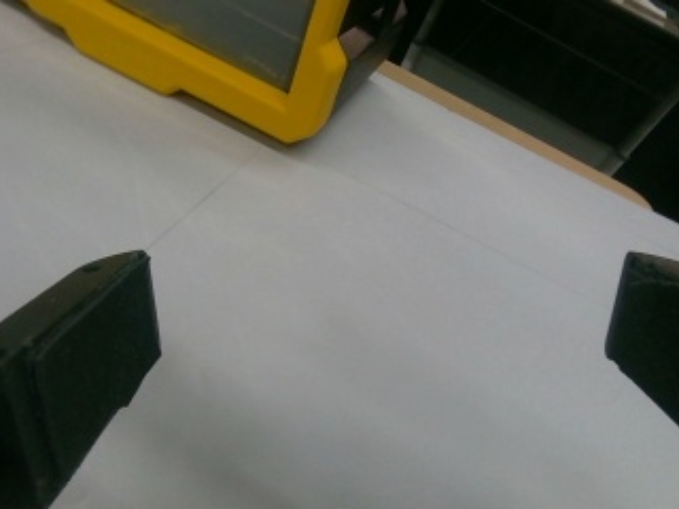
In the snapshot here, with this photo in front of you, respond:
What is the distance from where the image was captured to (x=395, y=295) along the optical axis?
18.6 cm

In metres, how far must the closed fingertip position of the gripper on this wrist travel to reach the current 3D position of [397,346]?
0.062

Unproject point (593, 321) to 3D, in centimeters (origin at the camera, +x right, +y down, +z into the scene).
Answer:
(12.2, 3.2, 21.9)

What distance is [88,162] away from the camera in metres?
0.178

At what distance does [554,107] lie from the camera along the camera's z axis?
1.387 metres

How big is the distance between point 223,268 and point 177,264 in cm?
1.6

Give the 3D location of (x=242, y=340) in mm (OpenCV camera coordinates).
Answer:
(-31, 27, 148)

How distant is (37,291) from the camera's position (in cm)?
13.5

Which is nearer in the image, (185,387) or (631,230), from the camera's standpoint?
(185,387)

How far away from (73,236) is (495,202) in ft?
0.699

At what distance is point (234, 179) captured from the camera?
20.1 centimetres

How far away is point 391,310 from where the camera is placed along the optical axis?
17.9 cm

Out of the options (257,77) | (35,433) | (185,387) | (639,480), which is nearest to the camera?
(35,433)

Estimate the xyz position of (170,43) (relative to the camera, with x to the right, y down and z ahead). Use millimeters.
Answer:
(-78, -98, 213)

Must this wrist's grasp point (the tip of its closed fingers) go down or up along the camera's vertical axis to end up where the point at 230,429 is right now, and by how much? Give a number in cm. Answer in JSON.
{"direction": "down", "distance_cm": 4.2}

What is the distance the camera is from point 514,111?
143.1 centimetres

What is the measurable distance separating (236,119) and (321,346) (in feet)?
0.441

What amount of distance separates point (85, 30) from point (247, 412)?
19.8cm

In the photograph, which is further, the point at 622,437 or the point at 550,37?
the point at 550,37

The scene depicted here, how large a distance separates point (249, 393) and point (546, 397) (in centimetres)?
11.3

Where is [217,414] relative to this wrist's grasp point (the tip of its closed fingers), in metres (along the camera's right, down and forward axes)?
(-0.044, 0.038, 0.016)

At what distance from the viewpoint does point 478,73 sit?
141.3cm

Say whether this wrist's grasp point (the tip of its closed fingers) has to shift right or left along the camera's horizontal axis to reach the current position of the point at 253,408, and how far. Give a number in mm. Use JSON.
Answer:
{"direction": "left", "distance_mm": 34}

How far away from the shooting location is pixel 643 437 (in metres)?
0.178

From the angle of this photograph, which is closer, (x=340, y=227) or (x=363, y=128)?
(x=340, y=227)

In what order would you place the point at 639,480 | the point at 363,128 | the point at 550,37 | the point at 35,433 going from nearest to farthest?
the point at 35,433, the point at 639,480, the point at 363,128, the point at 550,37

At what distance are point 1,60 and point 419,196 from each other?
20.3cm
